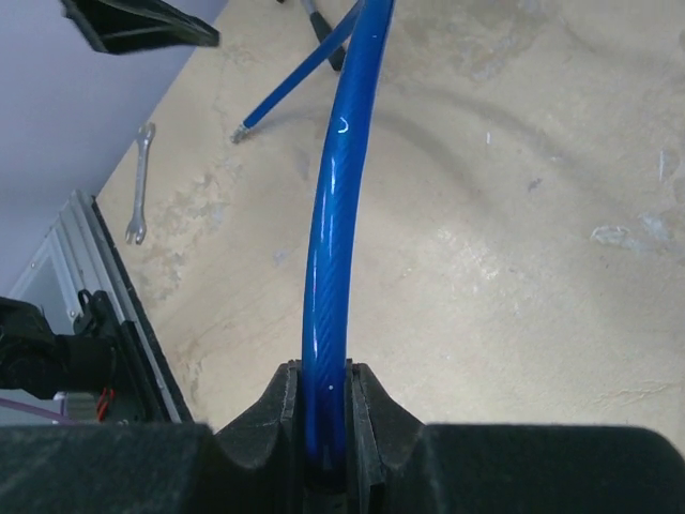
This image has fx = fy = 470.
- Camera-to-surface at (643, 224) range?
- About 28.7 cm
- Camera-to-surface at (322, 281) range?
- About 12.0 cm
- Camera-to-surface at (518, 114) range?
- About 34.8 cm
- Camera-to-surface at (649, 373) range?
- About 26.9 cm
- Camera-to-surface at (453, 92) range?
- About 38.2 cm
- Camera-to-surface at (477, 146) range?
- About 36.0 cm
